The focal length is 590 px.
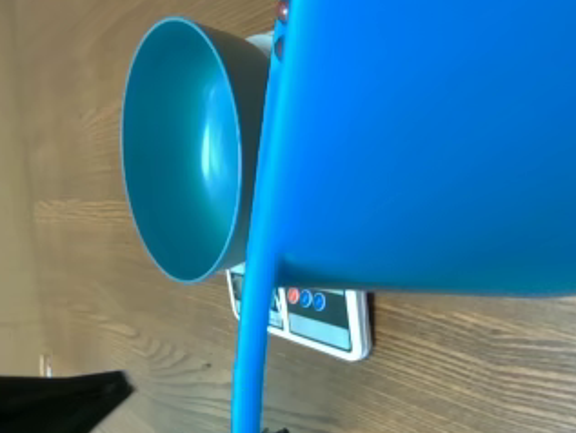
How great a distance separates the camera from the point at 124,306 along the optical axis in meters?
0.753

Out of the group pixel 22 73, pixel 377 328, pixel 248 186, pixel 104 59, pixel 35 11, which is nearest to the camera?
pixel 248 186

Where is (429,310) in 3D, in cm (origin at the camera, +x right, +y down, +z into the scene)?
(8.3, 5.6, 35.6)

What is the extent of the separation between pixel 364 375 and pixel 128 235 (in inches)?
16.35

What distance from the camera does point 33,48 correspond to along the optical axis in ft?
3.291

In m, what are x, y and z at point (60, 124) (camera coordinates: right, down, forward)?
(-0.358, -0.144, 0.910)

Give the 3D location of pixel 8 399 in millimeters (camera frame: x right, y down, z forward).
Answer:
(-146, 95, 289)

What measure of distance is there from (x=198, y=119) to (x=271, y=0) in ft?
0.341

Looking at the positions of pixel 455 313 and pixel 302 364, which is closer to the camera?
pixel 455 313

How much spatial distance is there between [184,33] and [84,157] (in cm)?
50.3

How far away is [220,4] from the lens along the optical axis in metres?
0.514

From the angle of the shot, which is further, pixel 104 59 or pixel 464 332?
pixel 104 59

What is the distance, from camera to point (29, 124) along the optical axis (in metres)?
1.065

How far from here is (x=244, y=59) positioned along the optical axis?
1.093 ft

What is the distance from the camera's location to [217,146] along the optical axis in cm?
45.3

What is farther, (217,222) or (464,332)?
(217,222)

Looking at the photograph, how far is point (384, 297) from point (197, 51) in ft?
0.691

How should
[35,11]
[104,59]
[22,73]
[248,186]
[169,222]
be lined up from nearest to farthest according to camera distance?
[248,186]
[169,222]
[104,59]
[35,11]
[22,73]

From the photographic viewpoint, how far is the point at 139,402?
0.739 meters

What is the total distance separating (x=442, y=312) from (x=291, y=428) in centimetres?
19.2

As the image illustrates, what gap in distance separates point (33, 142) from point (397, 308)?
88.4 centimetres

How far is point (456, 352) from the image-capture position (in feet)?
1.123

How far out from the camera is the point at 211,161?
1.498 ft
